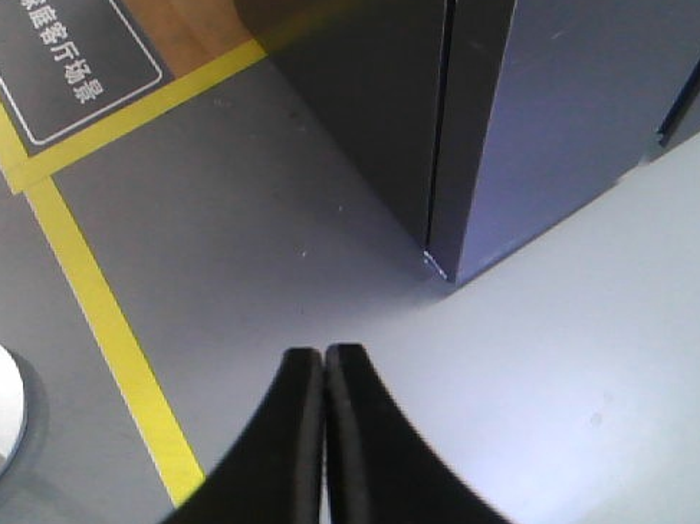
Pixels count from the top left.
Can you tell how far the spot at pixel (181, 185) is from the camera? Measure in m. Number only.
1.265

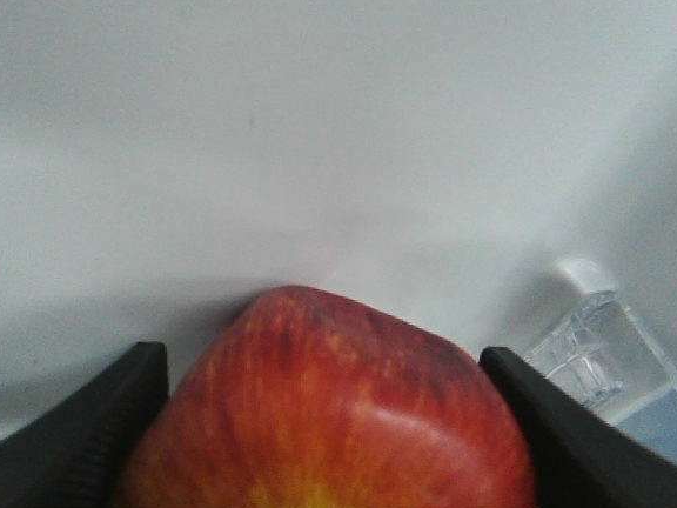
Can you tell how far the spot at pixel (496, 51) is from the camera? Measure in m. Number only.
0.111

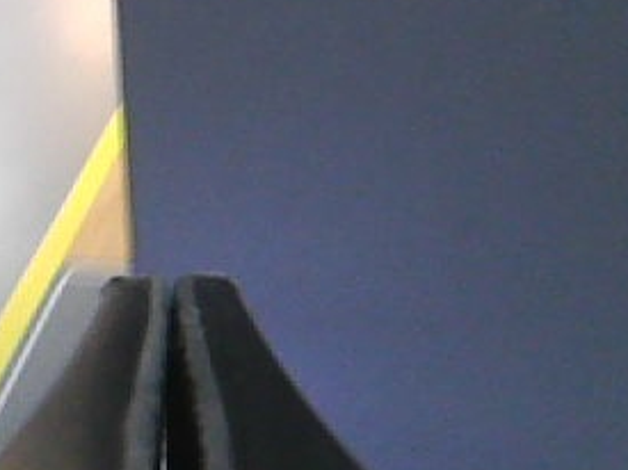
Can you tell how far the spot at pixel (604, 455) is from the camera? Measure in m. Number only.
0.576

